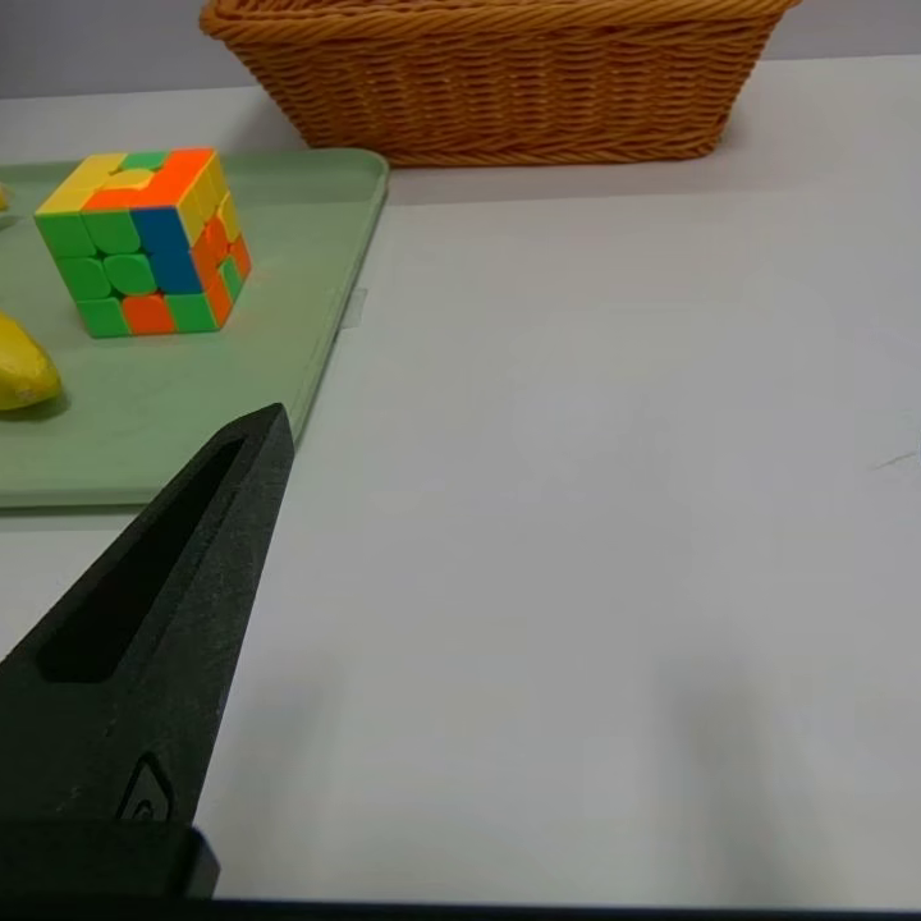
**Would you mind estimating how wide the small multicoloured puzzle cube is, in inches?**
2.9

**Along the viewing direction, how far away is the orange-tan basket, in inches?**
16.2

